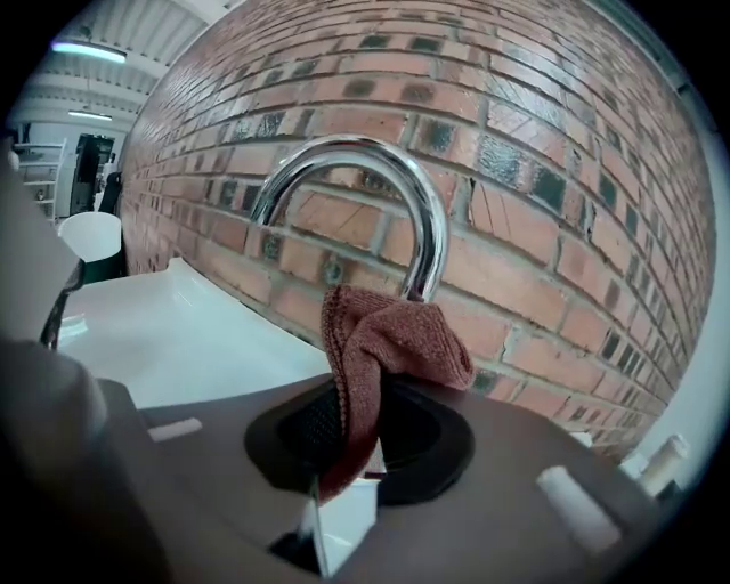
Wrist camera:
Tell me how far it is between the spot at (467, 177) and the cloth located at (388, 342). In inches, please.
7.3 in.
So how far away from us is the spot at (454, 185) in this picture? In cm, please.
15.4 cm.
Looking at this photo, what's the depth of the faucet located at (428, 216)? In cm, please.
9.4 cm.
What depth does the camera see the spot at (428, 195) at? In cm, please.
9.0 cm.
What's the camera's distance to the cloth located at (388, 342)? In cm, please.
8.8 cm.
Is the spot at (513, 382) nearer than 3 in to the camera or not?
No.
